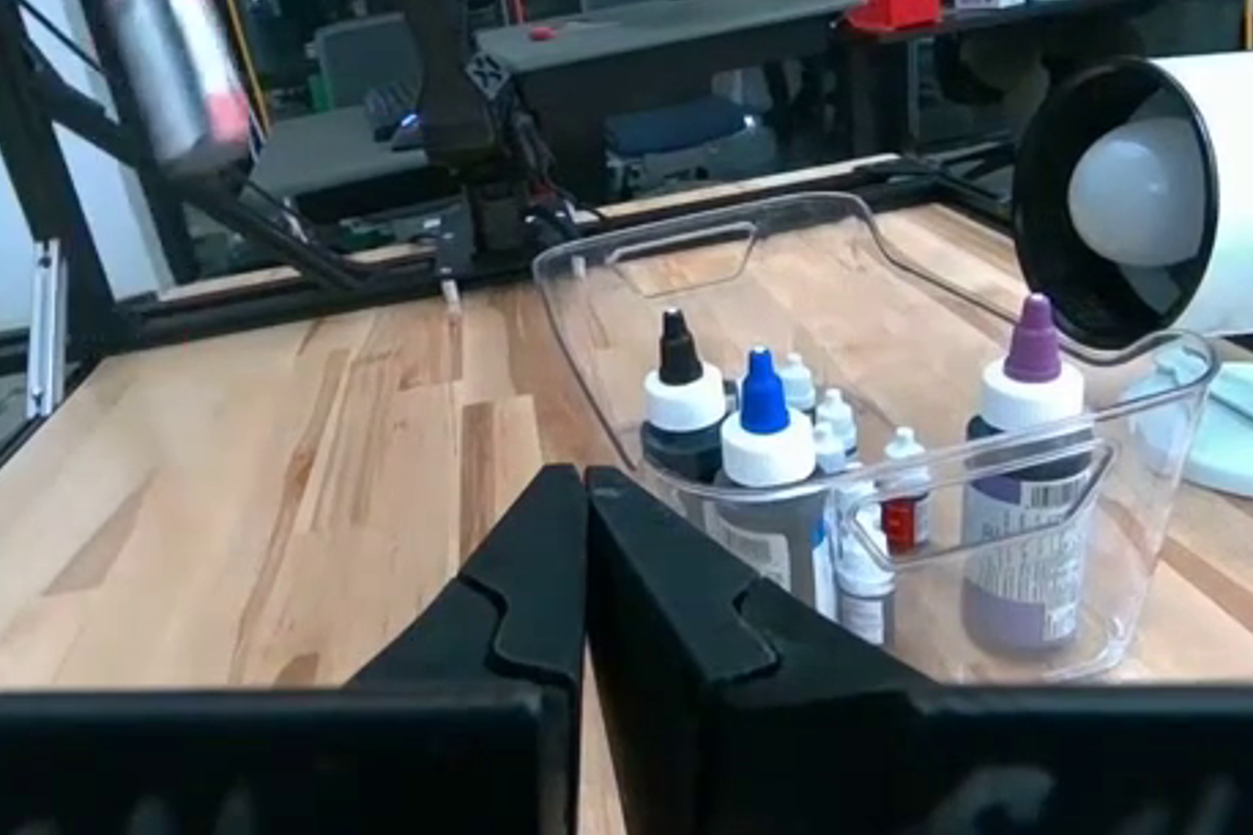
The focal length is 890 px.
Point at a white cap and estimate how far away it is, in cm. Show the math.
Pixel: (688, 409)
Endpoints: (647, 405), (722, 392)
Span in the image = √((722 - 647)² + (405 - 392)²) = 76 px
True span ≈ 2.6 cm
Depth = focal length × true span / span in the image = 890 × 2.6 / 76 = 30.4 cm
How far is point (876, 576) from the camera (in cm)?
29.3
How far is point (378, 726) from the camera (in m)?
0.035
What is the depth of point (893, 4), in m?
2.597
